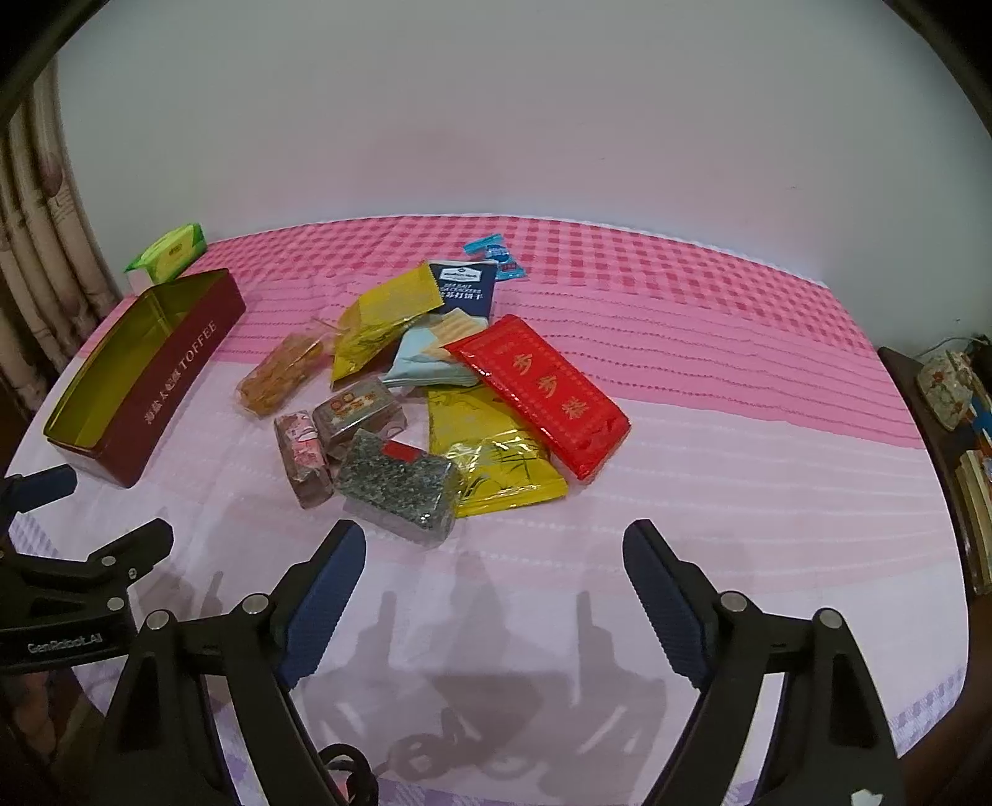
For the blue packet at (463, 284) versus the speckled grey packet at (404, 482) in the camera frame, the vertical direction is up.
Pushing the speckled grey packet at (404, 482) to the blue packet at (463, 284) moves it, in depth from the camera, farther
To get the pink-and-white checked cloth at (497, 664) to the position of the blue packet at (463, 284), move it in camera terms 24 mm to the left, 209 mm up and 114 mm forward.
